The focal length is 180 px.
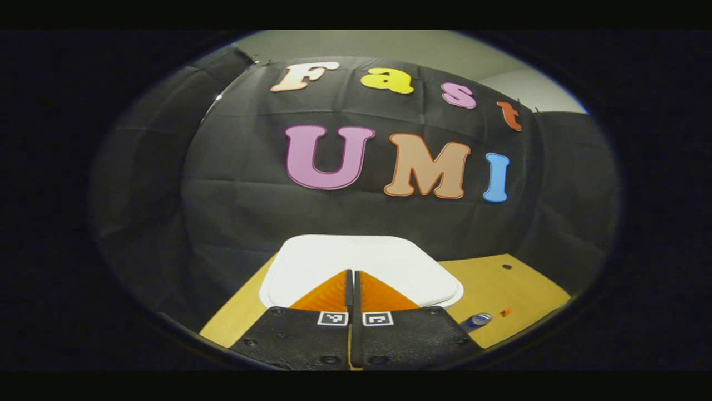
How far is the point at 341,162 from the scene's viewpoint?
60.0 centimetres

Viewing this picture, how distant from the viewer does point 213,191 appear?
1.810ft

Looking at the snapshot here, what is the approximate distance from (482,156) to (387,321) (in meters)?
0.805

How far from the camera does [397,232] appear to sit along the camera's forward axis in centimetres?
66.6

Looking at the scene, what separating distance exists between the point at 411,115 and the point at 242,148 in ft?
2.234

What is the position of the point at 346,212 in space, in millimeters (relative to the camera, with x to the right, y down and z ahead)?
(-33, 42, 640)

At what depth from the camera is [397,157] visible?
23.56 inches

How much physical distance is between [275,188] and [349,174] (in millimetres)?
280

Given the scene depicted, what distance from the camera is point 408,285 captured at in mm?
160

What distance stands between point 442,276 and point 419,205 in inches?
19.79

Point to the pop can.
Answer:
[475, 321]

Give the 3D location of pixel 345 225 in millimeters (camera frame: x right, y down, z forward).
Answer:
(-38, 100, 651)

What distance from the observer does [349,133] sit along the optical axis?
0.580 meters

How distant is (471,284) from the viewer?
1.630ft

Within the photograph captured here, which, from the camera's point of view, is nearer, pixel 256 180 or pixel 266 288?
pixel 266 288

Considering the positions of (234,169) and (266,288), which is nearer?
(266,288)

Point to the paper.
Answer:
(505,313)

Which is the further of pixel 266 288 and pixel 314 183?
pixel 314 183

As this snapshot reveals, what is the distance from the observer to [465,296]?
1.413 feet
